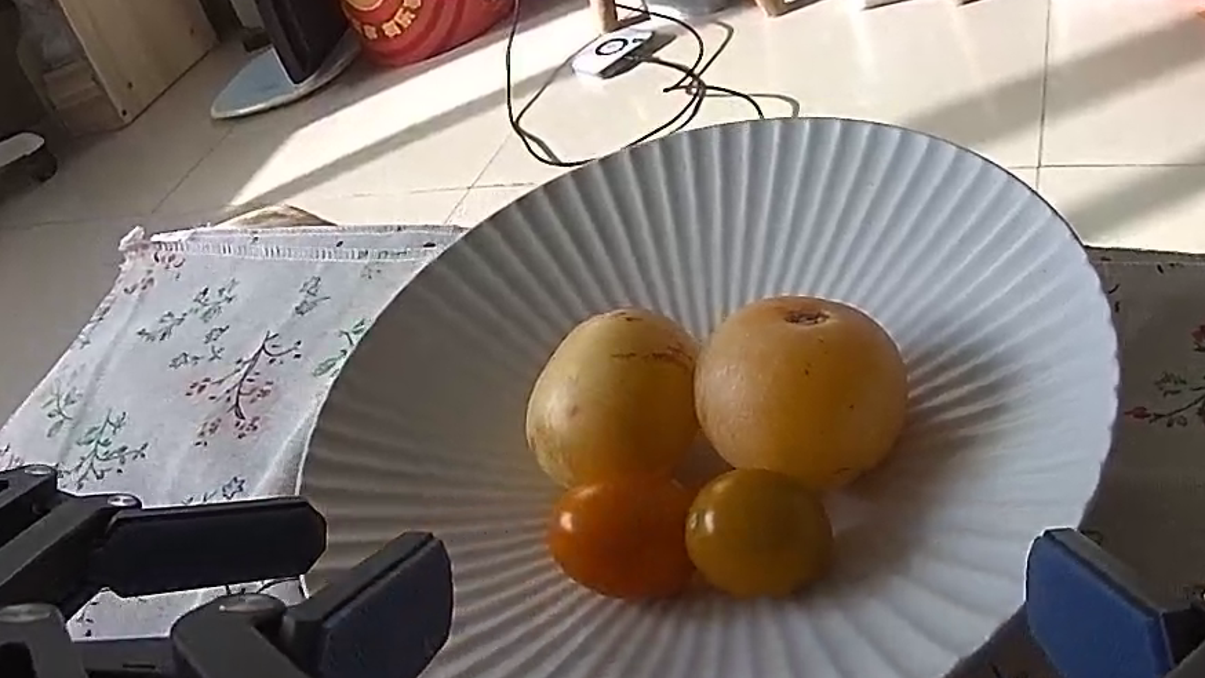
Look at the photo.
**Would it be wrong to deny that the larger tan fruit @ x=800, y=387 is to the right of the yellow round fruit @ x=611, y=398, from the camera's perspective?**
yes

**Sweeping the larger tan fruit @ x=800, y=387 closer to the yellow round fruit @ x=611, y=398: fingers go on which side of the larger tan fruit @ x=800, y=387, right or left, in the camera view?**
right

